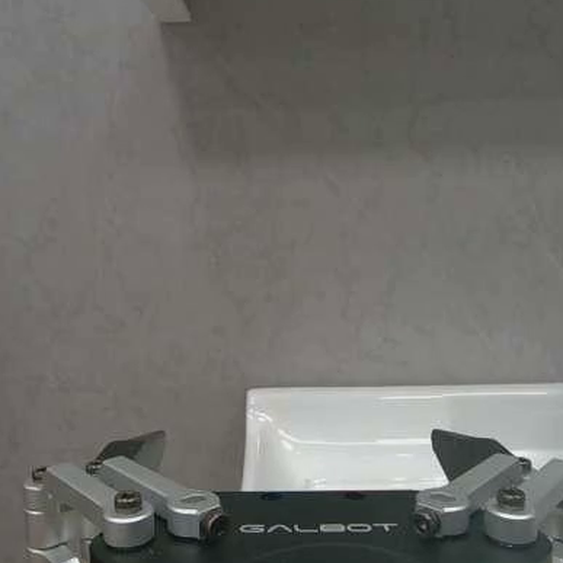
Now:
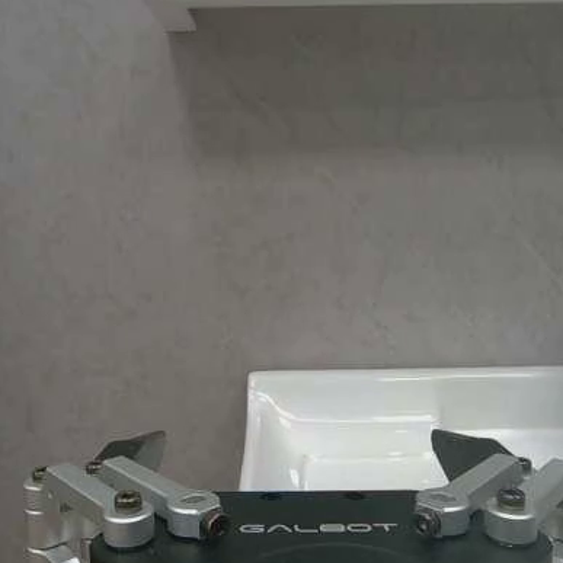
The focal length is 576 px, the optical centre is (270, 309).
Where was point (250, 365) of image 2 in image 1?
[249, 382]
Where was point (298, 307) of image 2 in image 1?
[301, 319]
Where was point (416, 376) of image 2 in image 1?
[427, 393]
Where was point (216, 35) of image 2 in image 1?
[212, 27]
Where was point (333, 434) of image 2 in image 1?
[338, 456]
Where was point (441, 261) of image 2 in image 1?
[454, 270]
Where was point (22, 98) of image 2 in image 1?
[4, 94]
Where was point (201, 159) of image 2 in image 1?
[196, 160]
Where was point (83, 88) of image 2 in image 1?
[69, 83]
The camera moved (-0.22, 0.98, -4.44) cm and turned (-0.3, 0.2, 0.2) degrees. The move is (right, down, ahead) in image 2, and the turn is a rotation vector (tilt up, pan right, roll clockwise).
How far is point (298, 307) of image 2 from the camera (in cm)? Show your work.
Same point in image 1: (301, 319)
Lens distortion: small
Without the rotation = (301, 319) rotated by (0.3, -0.2, -0.2) degrees = (299, 316)
Shift in y = 316 - 307 = 9 px, too small to triangulate
Depth ≈ 65.0 cm
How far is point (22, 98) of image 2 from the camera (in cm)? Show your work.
Same point in image 1: (4, 94)
Lens distortion: small
Without the rotation = (4, 94) rotated by (0.3, -0.2, -0.2) degrees = (0, 91)
Shift in x = 0 - 22 = -22 px
Pixels from centre = 0 - 270 = -270 px
Depth = (focal length * move right - pixels from centre * move ahead) / shift = (576 * (-0.22) - (-270) * (-4.44)) / (-22) = (-126.72 - 1198.8) / (-22) = -1325.52 / (-22) = 60.3 cm
